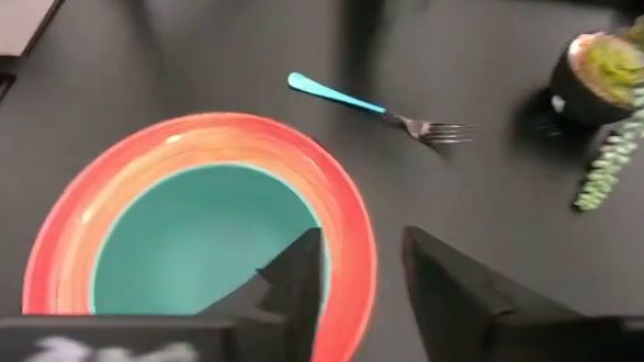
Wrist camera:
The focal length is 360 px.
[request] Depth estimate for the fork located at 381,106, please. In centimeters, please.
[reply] About 37.5 centimetres.
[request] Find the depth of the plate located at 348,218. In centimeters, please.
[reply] It's about 29.9 centimetres away.
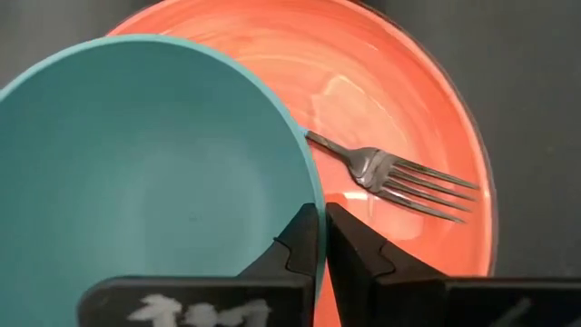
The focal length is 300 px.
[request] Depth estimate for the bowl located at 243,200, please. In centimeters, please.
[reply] About 14.9 centimetres.
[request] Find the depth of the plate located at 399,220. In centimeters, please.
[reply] It's about 16.2 centimetres away.
